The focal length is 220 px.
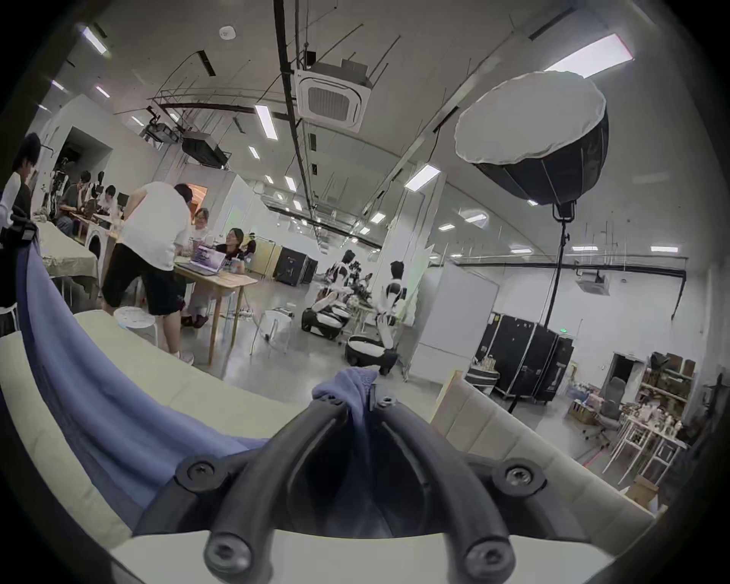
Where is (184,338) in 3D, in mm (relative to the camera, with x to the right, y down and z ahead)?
(-1831, 468, 1662)

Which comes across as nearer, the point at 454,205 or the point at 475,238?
the point at 454,205

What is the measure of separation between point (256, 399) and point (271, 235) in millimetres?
7990

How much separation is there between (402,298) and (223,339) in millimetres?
2292

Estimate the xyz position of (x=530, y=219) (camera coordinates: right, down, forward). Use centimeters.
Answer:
(545.9, -240.1, 552.0)

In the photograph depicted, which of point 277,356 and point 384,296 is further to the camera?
point 384,296

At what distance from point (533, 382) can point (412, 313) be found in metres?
2.925

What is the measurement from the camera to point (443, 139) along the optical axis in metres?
4.155

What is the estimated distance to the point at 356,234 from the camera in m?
8.303

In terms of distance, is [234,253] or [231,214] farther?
[231,214]

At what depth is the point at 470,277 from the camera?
2937 mm

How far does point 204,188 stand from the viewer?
16.934ft

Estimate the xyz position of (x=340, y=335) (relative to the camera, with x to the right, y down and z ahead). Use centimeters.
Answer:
(-44.6, 79.2, 387.1)

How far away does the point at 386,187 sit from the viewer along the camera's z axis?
643.6 centimetres

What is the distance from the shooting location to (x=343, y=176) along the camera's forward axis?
7628mm

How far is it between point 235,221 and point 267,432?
24.805 feet

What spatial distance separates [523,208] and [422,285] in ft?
16.246

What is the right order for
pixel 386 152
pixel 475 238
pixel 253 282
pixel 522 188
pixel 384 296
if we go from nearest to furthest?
pixel 522 188
pixel 253 282
pixel 384 296
pixel 386 152
pixel 475 238

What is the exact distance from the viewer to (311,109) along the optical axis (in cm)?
235.7

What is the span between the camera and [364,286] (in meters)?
2.749

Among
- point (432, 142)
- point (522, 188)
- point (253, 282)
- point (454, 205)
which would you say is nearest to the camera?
point (522, 188)

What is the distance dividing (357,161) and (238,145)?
14.976 feet

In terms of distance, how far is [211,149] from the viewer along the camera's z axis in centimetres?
425.0
